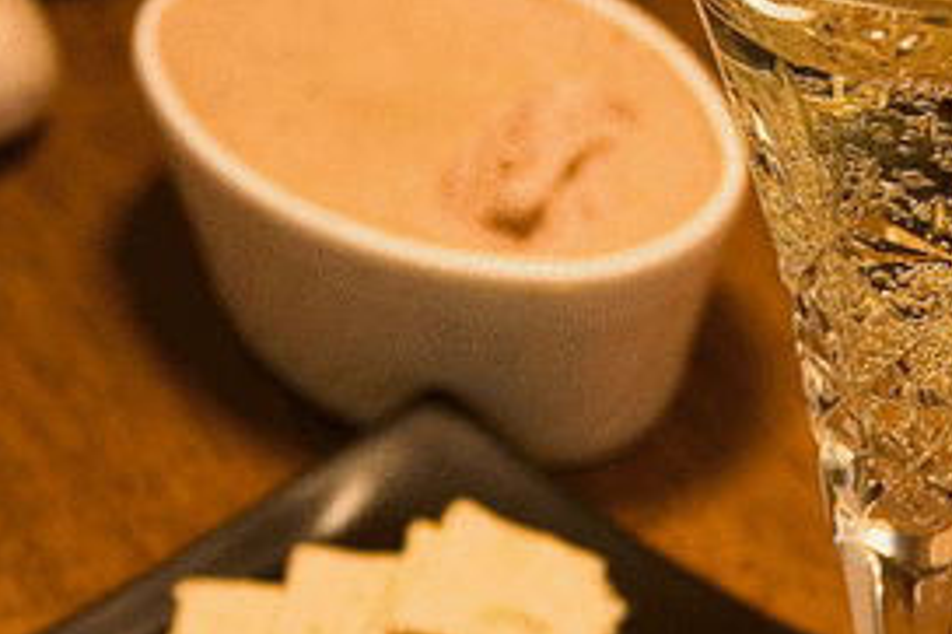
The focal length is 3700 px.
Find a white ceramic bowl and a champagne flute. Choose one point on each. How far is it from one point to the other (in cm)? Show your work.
White ceramic bowl: pixel (442, 295), depth ≈ 66.7 cm
Champagne flute: pixel (939, 295), depth ≈ 47.5 cm
Difference across the image ≈ 7.4 cm
Depth difference = 66.7 - 47.5 = 19.2 cm
Distance = √(difference across the image² + depth difference²) = √(7.4² + 19.2²) = 20.6 cm
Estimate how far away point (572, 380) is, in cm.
68.0
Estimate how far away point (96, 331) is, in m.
0.731
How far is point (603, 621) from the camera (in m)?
0.632
